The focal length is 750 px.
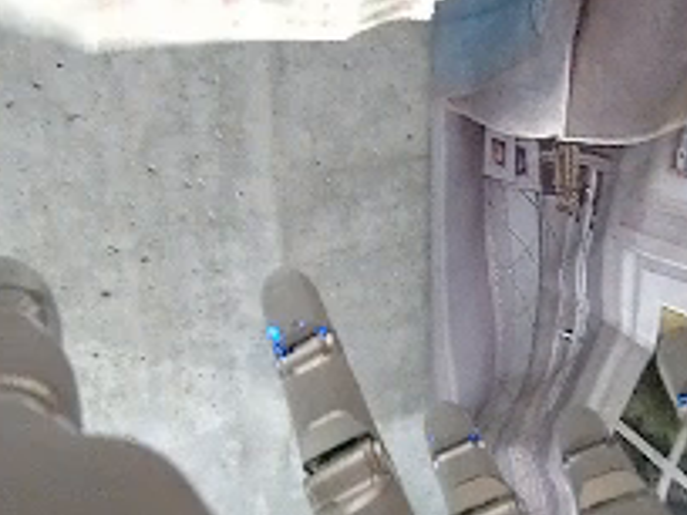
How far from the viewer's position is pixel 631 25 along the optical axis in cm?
67.1

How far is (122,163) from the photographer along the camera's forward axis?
80.8 cm

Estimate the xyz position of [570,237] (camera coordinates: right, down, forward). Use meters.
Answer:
(0.240, -0.016, 0.784)

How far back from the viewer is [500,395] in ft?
3.060

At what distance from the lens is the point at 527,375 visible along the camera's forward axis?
884mm

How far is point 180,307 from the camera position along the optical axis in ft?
2.929

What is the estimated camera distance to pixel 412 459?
118.5 centimetres

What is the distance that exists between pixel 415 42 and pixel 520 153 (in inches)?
8.08

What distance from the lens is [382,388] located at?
110.0 cm

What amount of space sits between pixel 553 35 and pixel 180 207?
16.48 inches

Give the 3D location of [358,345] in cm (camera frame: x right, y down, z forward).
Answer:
(2.4, 11.7, 104.8)

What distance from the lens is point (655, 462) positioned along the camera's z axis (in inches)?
26.20

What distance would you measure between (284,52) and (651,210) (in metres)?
0.416

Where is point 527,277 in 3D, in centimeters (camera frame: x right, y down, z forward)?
(21.3, 2.5, 85.9)

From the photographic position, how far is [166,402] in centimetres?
92.1

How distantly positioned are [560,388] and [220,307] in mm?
410
